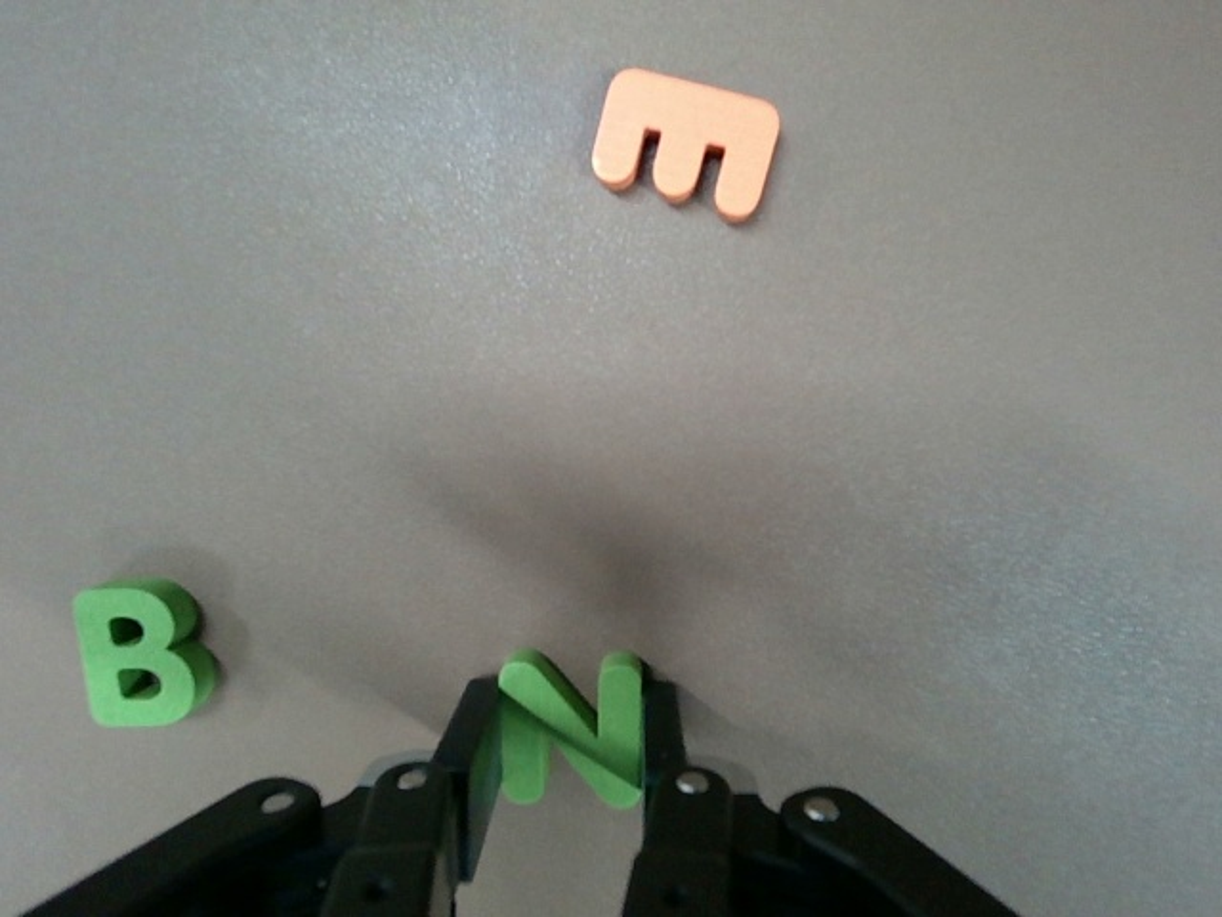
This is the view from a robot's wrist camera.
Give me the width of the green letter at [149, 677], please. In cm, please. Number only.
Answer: 2.4
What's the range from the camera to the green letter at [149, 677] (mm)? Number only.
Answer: 164
